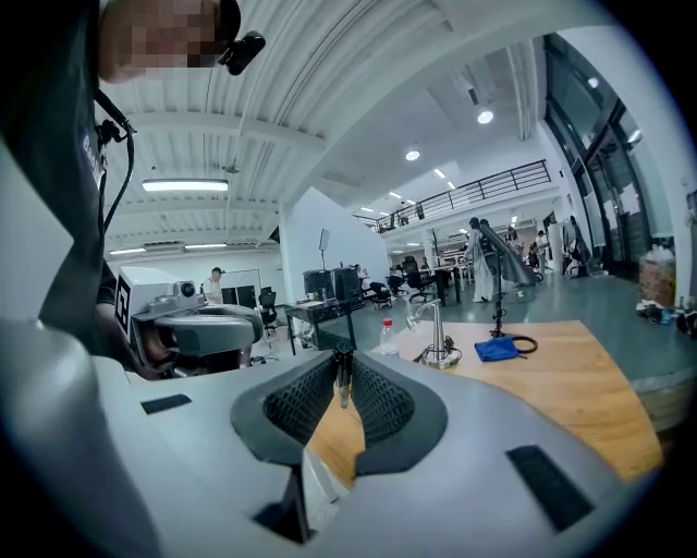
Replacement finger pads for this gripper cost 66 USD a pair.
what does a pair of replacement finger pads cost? 66 USD
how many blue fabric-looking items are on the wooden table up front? Just one
How much distance separates the camera from the chrome stand near <436, 340>? Tell me briefly. Looks like 579 millimeters.
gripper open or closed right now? Closed or nearly so, tips together
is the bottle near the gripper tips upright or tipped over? The bottle is standing upright.
